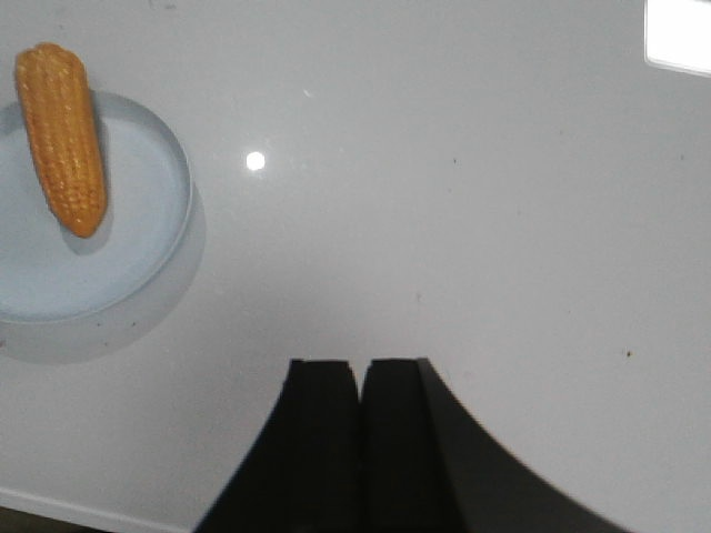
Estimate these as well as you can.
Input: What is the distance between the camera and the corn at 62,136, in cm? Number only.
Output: 37.8
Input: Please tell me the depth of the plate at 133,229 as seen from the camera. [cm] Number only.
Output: 40.5
